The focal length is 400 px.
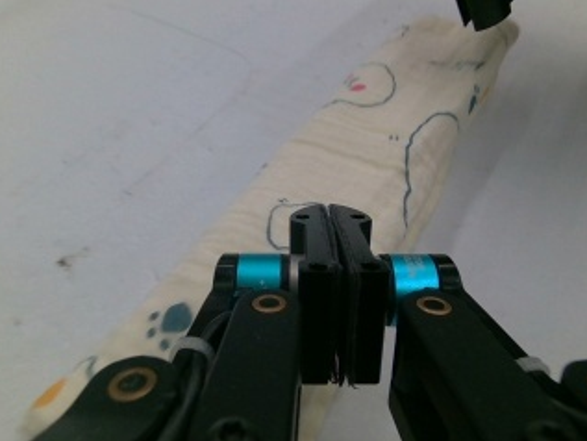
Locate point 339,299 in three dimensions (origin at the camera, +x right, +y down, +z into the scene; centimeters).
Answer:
(1.0, 1.6, 8.4)

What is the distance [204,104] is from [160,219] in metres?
0.082

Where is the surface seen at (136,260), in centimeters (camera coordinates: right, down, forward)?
(-6.6, 1.7, 16.7)

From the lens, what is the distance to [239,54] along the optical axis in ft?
0.856

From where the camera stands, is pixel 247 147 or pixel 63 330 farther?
pixel 247 147

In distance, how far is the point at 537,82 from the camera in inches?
10.48

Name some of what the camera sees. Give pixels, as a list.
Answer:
- cloth (376,138)

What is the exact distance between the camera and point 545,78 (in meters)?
0.270

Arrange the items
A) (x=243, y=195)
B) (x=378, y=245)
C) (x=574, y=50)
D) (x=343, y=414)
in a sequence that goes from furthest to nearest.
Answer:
(x=574, y=50) > (x=243, y=195) > (x=378, y=245) > (x=343, y=414)

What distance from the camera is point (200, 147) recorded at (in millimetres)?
208

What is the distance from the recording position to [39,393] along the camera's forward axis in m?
0.134

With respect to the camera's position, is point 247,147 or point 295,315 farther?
point 247,147

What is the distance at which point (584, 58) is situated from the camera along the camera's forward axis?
0.289 m

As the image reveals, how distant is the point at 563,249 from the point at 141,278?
189 millimetres

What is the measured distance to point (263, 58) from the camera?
0.260 meters

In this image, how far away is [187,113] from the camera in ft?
0.730

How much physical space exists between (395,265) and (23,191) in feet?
0.584

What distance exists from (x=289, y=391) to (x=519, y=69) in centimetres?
29.7
